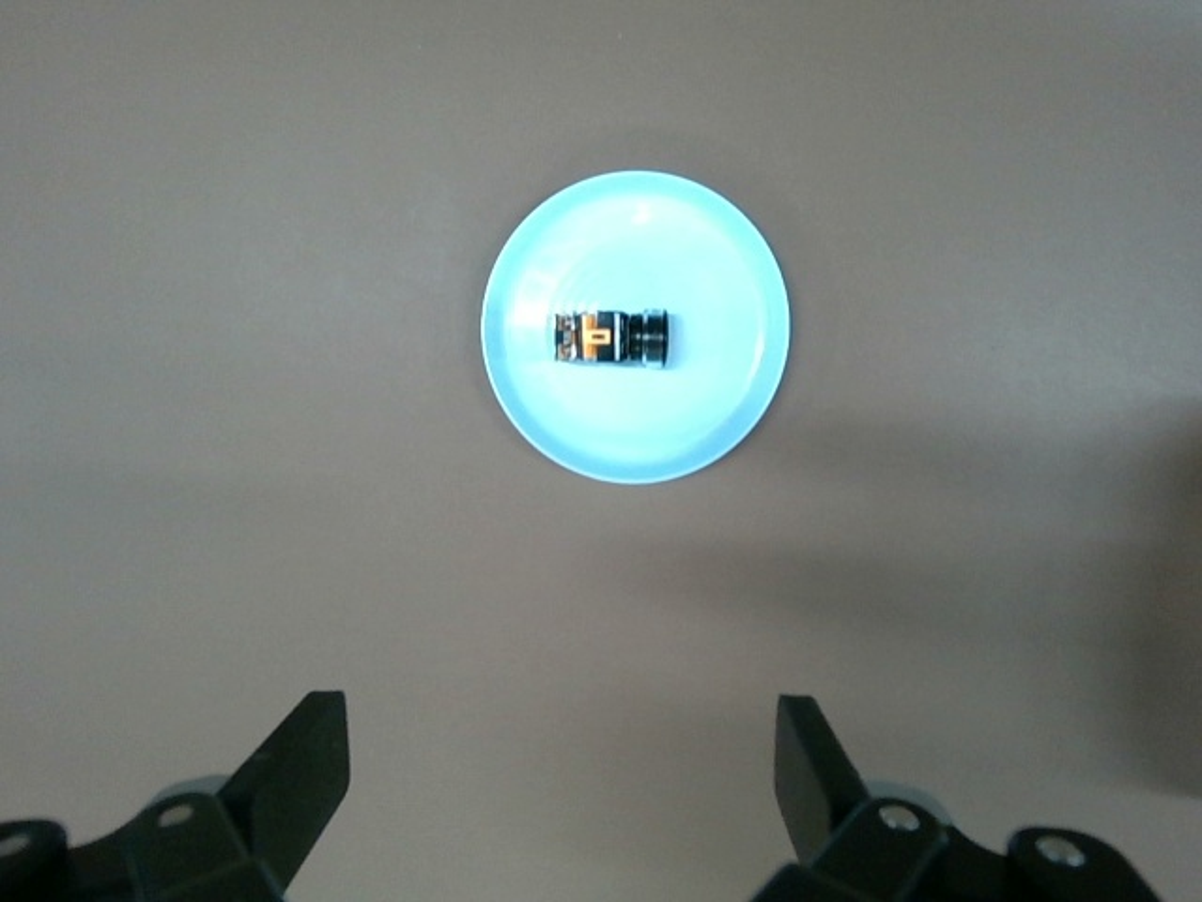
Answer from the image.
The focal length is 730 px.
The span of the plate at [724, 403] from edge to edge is 18.6 cm.
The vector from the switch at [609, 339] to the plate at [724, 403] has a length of 8.4 cm.
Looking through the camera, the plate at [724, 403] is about 45.0 cm away.
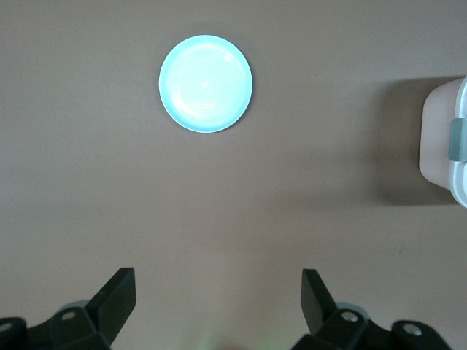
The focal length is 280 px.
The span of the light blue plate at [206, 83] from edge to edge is 18.7 cm.
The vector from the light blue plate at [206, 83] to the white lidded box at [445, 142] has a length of 44.3 cm.
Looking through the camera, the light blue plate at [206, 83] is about 56.8 cm away.
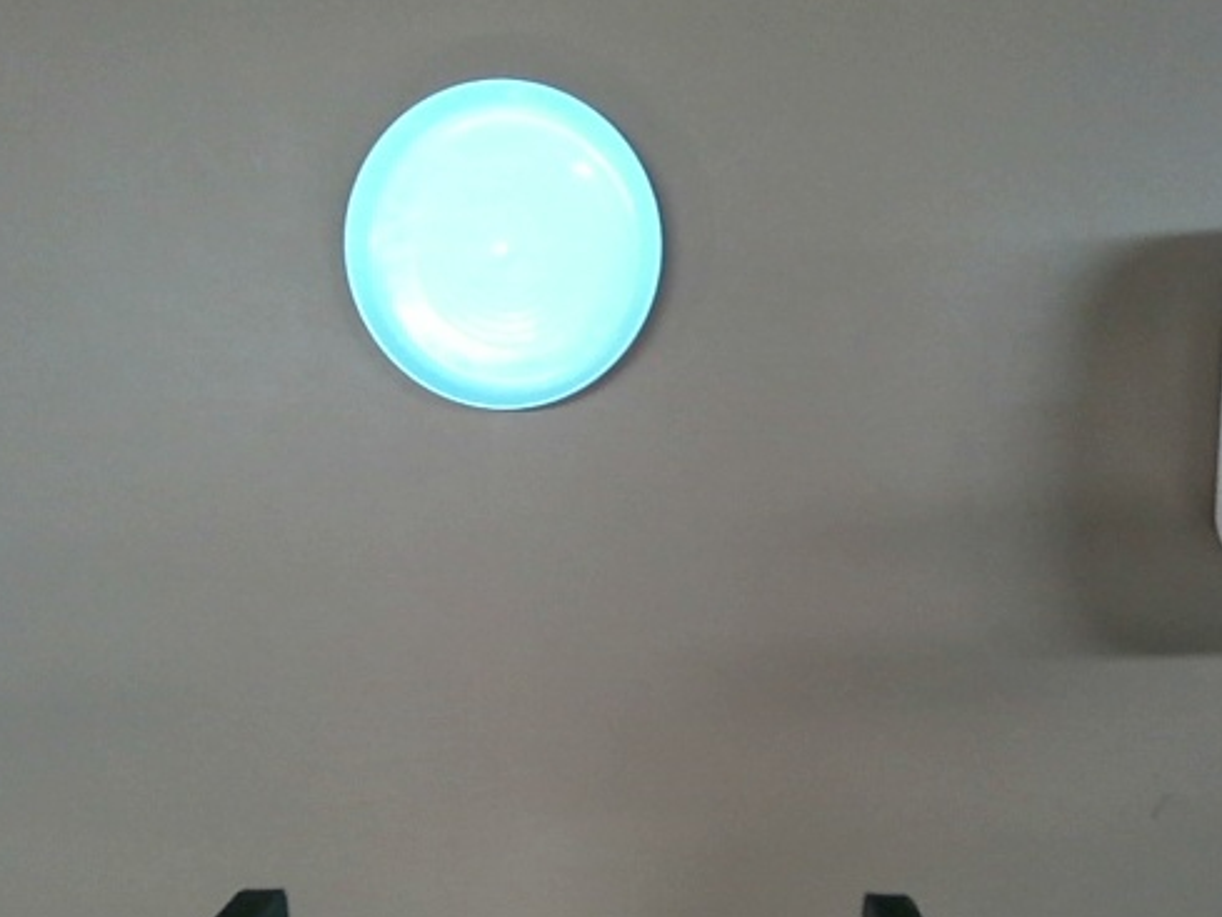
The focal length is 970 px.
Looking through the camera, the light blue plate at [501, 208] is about 57.2 cm away.
